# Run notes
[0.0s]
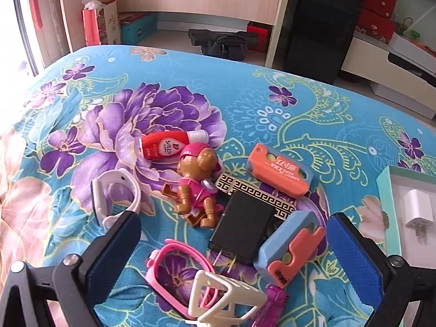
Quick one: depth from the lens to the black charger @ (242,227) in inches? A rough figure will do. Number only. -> 7
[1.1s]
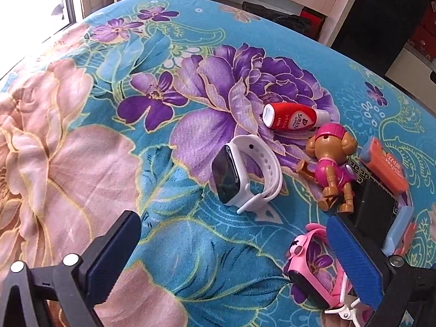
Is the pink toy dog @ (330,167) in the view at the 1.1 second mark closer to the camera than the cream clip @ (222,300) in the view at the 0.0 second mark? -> no
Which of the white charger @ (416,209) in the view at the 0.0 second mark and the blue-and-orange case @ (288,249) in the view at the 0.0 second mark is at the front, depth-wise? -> blue-and-orange case
